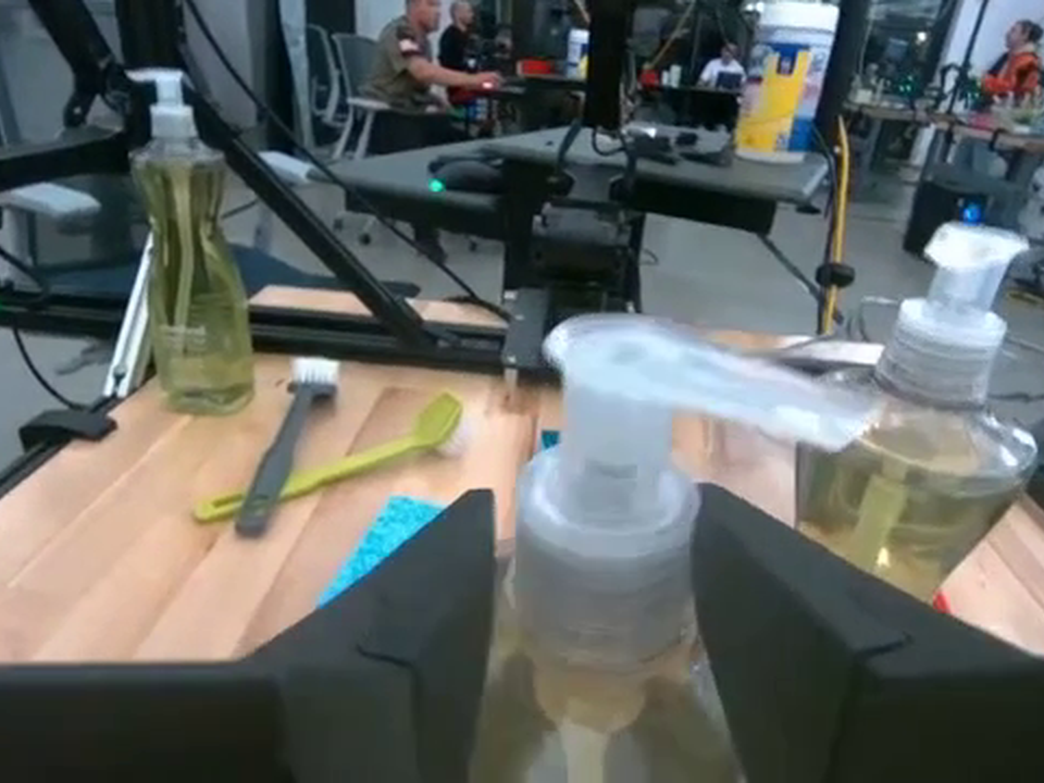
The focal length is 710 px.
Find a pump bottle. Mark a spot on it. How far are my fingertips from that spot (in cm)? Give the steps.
Where the fingertips would meet: at (594, 515), depth ≈ 10.9 cm
Pump bottle: at (196, 301), depth ≈ 52.7 cm
Ahead = object depth - fingertip depth = 52.7 - 10.9 = 41.8 cm
Right of the fingertips ≈ -25.8 cm
Down from the fingertips ≈ -9.0 cm
Straight-line distance = sqrt(ahead^2 + right^2 + down^2) = sqrt(41.8^2 + (-25.8)^2 + (-9.0)^2) = 49.9 cm
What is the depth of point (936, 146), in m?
5.144
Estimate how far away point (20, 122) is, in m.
1.504
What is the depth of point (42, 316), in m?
0.675
